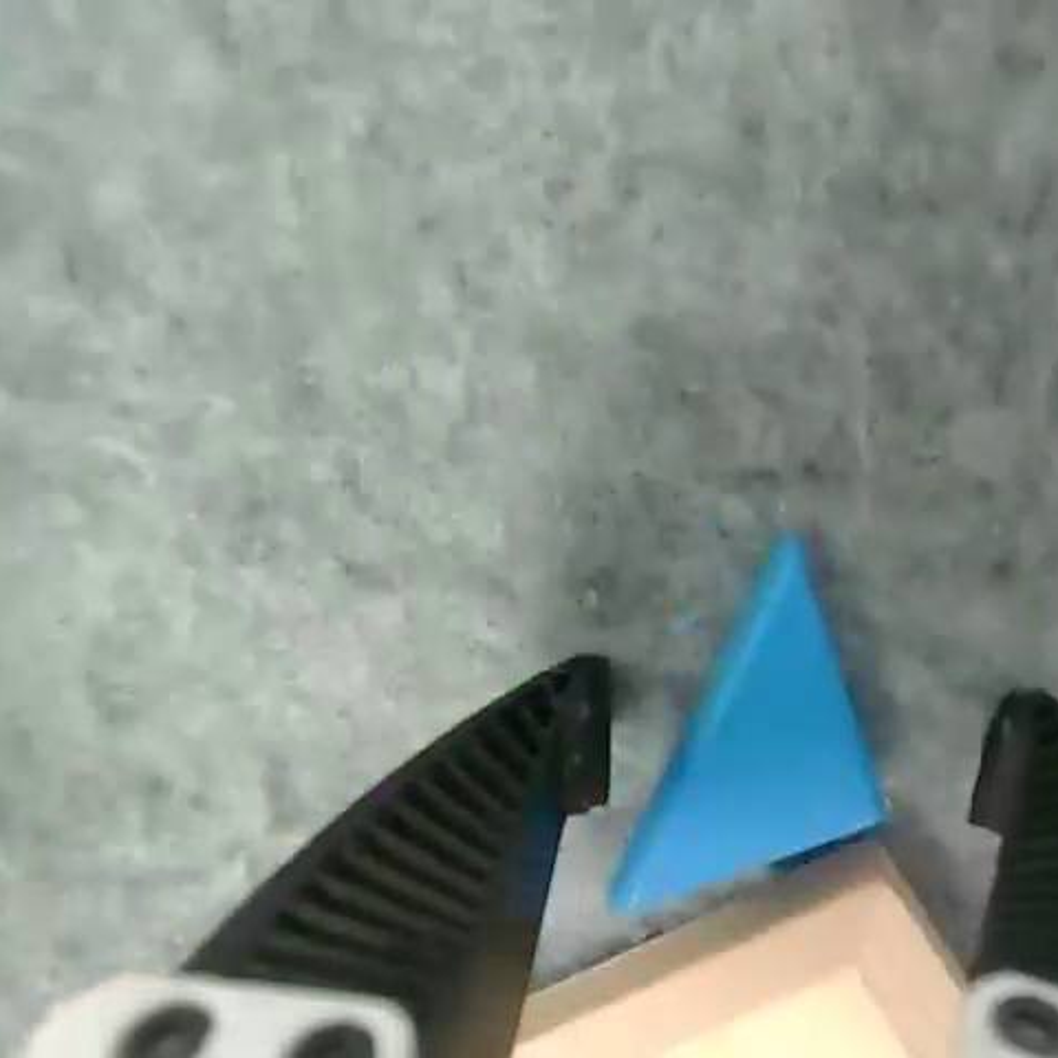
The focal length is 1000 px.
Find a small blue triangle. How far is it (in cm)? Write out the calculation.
Pixel: (757, 739)
Edges: (691, 716), (885, 812)
Apparent size = √((885 - 691)² + (812 - 716)²) = 216 px
Physical size ≈ 2.7 cm
Distance = focal length · physical size / apparent size = 1000 · 2.7 / 216 = 12.5 cm
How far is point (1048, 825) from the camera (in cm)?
9.8
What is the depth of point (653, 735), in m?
0.134
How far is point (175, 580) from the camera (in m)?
0.133
